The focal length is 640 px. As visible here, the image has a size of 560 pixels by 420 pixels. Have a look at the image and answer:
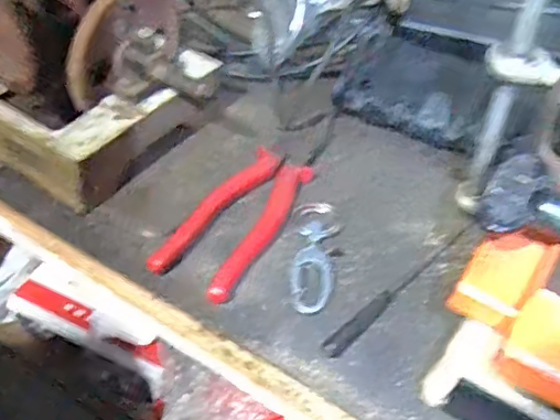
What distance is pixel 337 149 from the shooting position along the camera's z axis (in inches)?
18.65

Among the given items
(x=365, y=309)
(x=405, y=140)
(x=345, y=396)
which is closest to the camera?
(x=345, y=396)

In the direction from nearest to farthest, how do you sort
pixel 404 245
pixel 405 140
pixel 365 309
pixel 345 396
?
pixel 345 396 → pixel 365 309 → pixel 404 245 → pixel 405 140

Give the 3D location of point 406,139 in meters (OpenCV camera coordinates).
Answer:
(0.092, -0.052, 0.482)

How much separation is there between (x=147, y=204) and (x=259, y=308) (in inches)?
4.11

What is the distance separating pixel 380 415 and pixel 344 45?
0.291m

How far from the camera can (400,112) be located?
0.485 m

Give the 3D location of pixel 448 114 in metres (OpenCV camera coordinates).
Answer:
(0.121, -0.069, 0.477)

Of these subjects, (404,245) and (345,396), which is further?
(404,245)

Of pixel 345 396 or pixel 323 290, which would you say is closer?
pixel 345 396

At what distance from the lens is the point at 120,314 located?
0.684 m

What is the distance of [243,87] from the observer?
51.3 cm

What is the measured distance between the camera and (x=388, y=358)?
364mm

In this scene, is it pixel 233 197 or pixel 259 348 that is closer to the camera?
pixel 259 348

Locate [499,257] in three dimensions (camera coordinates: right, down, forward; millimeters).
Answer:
(112, 24, 336)

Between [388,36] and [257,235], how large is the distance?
20.9 cm

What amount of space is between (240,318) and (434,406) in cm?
11.6

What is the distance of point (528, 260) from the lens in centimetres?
33.8

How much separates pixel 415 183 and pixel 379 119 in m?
0.059

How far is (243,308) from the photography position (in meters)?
0.374

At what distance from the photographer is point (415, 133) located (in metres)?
0.482

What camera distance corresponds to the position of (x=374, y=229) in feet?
1.407

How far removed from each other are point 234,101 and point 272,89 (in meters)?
0.034
